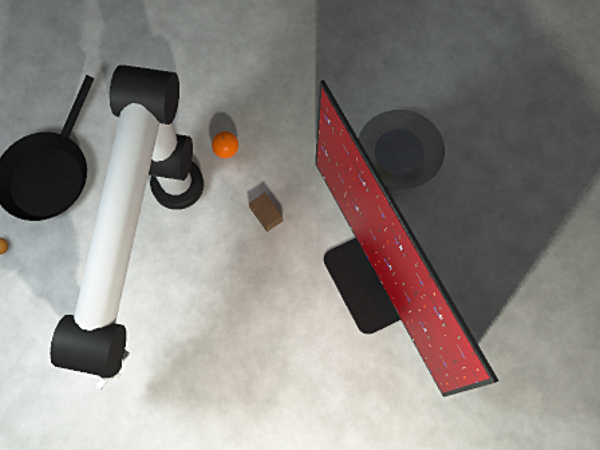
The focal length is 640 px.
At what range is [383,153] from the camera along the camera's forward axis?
5.270 feet

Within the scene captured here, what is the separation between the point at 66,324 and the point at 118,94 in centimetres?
43.7

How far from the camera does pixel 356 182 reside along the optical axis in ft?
4.071

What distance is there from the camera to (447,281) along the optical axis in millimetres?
1506

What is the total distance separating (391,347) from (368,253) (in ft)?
0.750

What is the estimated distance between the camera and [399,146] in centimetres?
161.2

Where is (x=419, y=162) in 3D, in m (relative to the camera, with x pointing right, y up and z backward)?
(0.295, 0.153, -1.598)

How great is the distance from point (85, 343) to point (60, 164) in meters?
0.655

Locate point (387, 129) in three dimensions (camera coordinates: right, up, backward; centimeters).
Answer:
(22.0, 24.0, -162.5)

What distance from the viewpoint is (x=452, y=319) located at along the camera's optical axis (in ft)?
3.478

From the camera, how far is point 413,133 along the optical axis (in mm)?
1623

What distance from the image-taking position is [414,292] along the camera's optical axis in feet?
3.941

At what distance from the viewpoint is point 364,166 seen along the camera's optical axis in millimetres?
1142

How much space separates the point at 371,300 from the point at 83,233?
0.720 m

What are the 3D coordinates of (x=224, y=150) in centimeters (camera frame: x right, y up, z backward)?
(-18.6, 18.2, -155.7)

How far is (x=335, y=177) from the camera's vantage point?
4.550 ft
